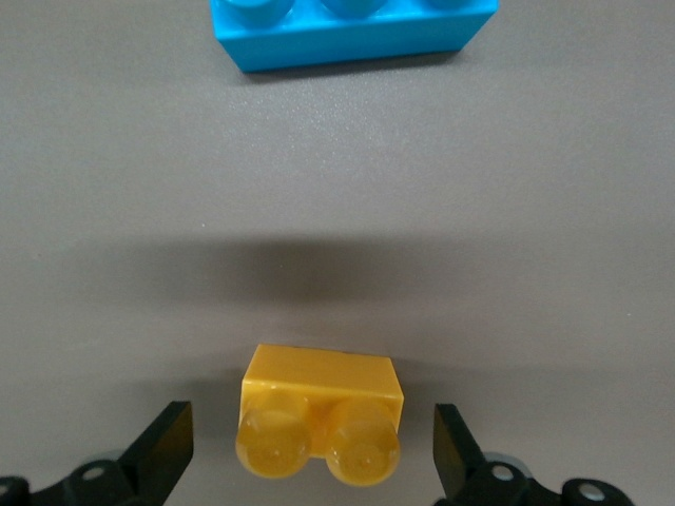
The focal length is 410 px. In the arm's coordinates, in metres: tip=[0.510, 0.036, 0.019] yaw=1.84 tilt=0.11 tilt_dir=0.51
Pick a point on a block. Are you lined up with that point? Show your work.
Block: pixel (327, 405)
Where the gripper would land: (315, 412)
Error right in the image ≈ 0.005 m
Error up in the image ≈ 0.008 m
Image right, in the arm's axes = (cos(yaw), sin(yaw)) = (cos(1.84), sin(1.84)) = (-0.266, 0.964)
Image up, in the arm's axes = (-sin(yaw), cos(yaw)) = (-0.964, -0.266)
Move = error right · image right + error up · image up = 0.005 · (-0.266, 0.964) + 0.008 · (-0.964, -0.266) = (-0.009, 0.003) m
Goal = tip + move = (0.510, 0.036) + (-0.009, 0.003) = (0.501, 0.039) m
Length of the move = √((-0.009)² + 0.003²) = 0.009 m
Lined up (within 0.02 m)? 0.009 < 0.02, so yes
